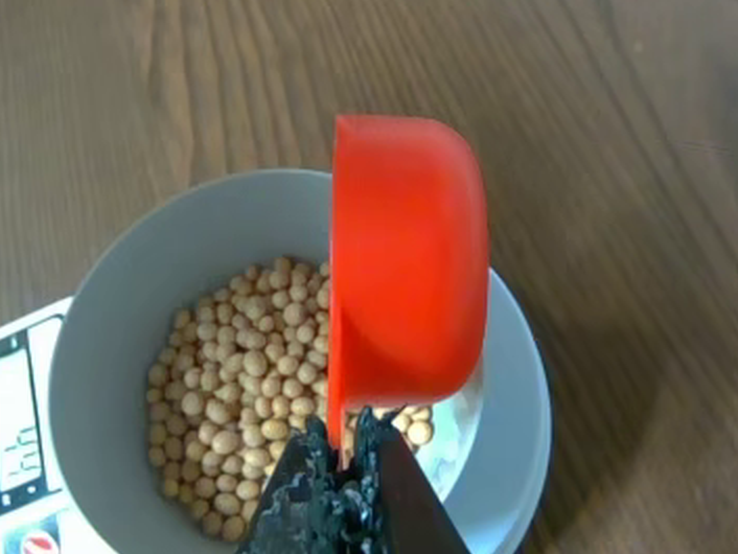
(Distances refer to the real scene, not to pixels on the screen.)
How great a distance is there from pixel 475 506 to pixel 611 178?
156 mm

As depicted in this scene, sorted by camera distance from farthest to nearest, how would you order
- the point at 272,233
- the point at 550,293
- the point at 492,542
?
the point at 550,293 > the point at 272,233 > the point at 492,542

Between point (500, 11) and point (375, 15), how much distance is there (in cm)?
6.2

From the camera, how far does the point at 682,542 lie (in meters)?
0.232

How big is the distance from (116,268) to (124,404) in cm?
4.4

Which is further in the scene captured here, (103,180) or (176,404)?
(103,180)

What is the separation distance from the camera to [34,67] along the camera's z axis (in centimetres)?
34.9

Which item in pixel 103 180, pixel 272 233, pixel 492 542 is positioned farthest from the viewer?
pixel 103 180

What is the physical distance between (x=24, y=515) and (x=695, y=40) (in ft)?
1.127

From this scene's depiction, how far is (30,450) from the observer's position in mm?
244

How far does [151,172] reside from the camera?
12.33 inches

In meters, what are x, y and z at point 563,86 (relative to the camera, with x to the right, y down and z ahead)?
(0.088, -0.087, 0.313)

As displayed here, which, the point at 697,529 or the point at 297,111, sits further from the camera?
the point at 297,111

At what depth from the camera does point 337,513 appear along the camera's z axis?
0.078 meters

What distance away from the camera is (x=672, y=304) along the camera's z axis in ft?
0.872

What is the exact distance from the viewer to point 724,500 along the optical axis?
0.775ft

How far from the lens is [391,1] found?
0.344 m

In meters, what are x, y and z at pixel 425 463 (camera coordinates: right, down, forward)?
(0.016, 0.055, 0.206)

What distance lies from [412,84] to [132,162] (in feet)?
0.456

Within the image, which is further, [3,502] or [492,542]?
[3,502]

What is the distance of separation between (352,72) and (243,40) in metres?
0.063

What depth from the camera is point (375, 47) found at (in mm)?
333

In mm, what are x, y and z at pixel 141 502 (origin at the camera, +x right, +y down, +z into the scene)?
(-66, 65, 194)
